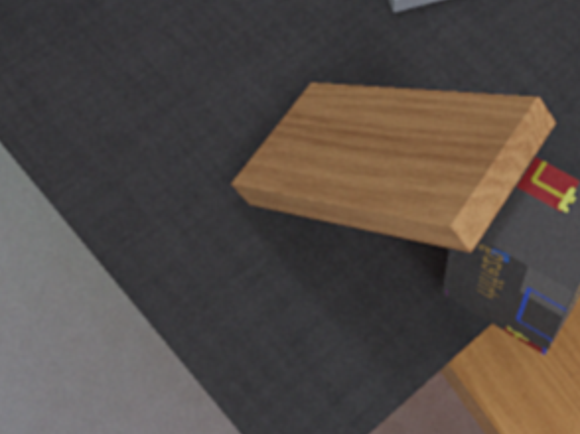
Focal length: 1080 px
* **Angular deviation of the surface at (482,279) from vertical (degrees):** 0°
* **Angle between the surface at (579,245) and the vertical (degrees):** 90°
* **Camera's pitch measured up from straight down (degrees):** 25°
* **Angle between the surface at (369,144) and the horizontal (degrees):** 39°
